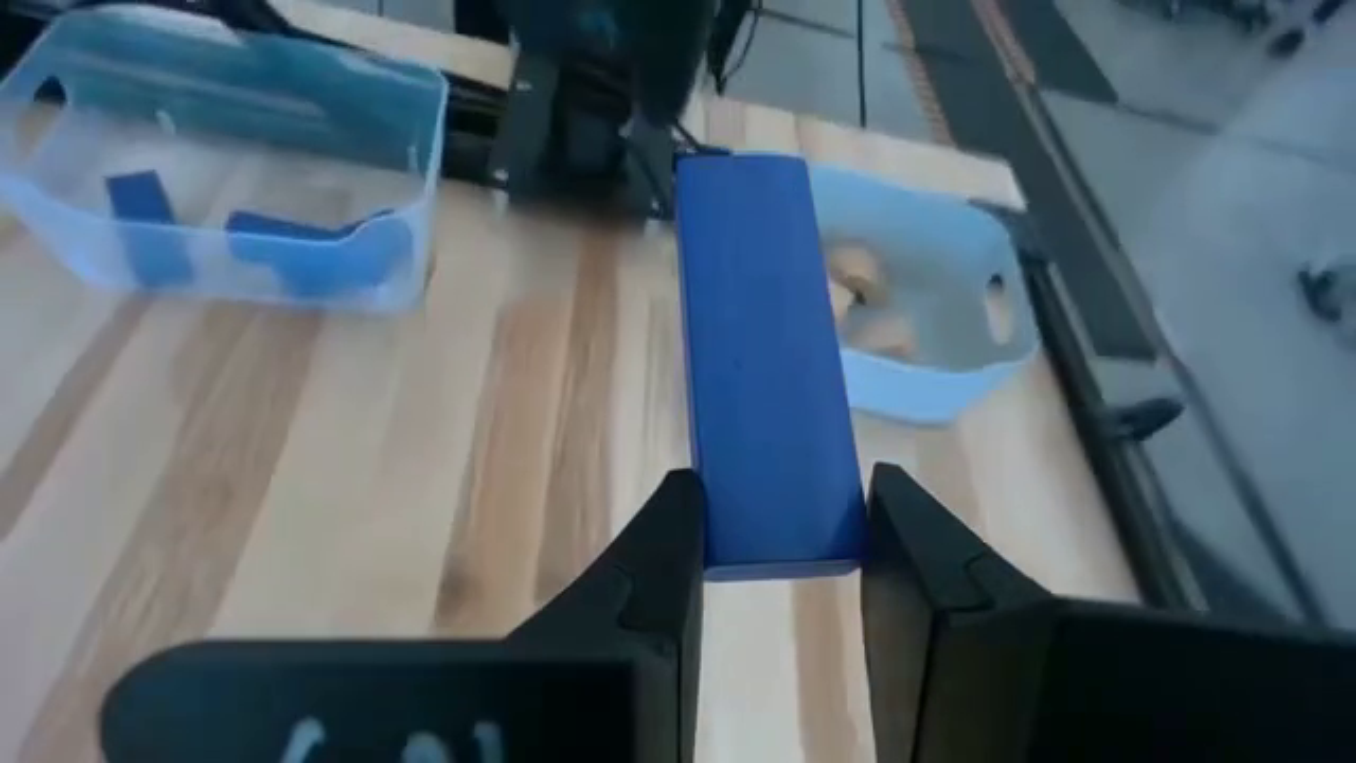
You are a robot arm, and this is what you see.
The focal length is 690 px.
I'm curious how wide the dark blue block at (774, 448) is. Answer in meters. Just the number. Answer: 0.025
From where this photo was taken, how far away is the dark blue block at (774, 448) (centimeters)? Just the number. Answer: 10.6
